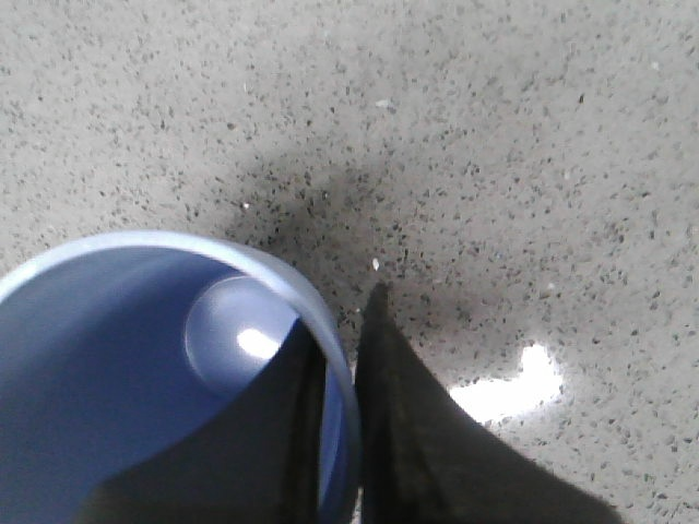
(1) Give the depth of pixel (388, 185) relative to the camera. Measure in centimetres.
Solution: 20.8 cm.
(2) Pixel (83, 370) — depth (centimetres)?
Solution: 13.7 cm.
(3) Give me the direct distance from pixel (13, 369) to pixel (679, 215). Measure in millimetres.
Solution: 210 mm.
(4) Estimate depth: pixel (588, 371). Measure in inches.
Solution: 7.7 in.
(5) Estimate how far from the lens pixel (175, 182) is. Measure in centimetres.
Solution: 21.7 cm.
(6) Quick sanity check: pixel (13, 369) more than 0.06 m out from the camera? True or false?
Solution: True.
